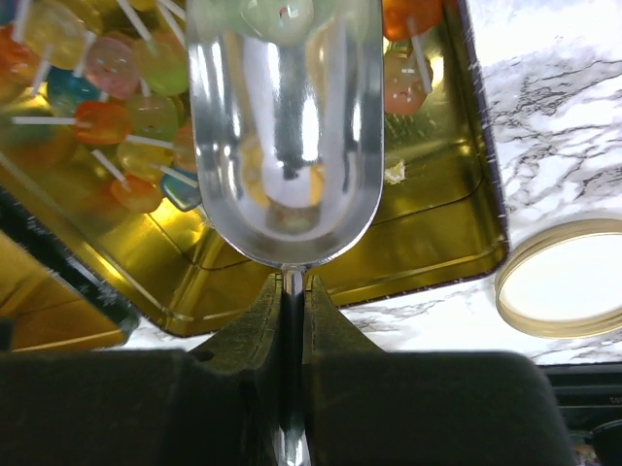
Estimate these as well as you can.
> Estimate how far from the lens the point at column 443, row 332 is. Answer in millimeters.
257
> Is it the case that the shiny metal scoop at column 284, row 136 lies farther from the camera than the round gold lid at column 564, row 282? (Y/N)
N
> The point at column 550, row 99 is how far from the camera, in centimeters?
15.1
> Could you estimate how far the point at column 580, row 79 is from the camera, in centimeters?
14.5
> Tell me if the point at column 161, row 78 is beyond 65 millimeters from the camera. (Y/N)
Y
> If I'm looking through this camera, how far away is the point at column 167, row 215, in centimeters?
20.5
